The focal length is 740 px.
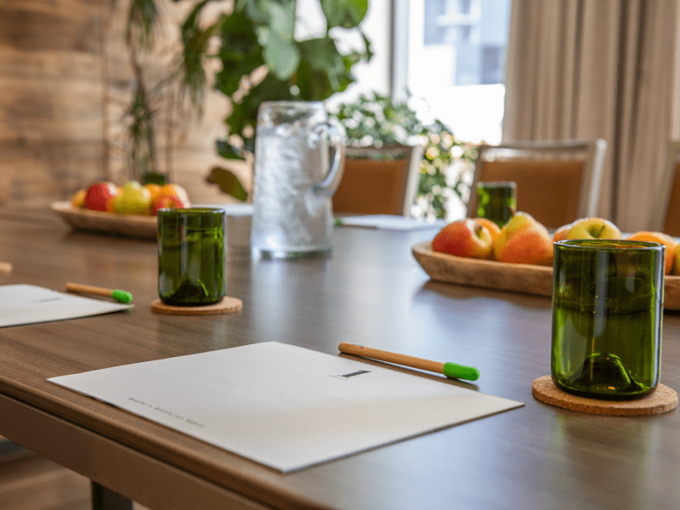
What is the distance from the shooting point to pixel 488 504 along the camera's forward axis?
0.34 metres

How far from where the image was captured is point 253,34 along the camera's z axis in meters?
3.21

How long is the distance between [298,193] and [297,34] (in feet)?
11.1

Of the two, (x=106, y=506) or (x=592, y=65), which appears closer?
(x=106, y=506)

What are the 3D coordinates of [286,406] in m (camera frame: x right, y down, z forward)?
(-0.03, 0.10, 0.48)

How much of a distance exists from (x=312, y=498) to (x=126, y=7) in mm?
3705

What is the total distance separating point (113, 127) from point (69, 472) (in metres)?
2.24

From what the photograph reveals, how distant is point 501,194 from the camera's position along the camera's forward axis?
129 cm

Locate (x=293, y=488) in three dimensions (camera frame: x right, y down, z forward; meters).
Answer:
(-0.02, 0.11, 0.36)

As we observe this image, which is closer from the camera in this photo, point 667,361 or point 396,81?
point 667,361

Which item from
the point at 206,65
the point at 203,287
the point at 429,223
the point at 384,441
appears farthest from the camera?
the point at 206,65

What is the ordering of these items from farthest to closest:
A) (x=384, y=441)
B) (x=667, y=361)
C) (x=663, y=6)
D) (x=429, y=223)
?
(x=663, y=6)
(x=429, y=223)
(x=667, y=361)
(x=384, y=441)

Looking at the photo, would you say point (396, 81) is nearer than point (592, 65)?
No

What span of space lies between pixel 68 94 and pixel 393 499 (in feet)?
11.6

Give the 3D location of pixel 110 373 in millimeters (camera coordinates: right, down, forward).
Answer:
(-173, 90, 560)

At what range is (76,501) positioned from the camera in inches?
72.7

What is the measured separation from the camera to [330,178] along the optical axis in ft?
4.08

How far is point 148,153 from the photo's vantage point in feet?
12.2

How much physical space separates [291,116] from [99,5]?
2.72 m

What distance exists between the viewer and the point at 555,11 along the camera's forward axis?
3.47 meters

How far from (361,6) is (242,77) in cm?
100

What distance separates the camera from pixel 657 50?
319 cm

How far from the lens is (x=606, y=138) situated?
3.38 m
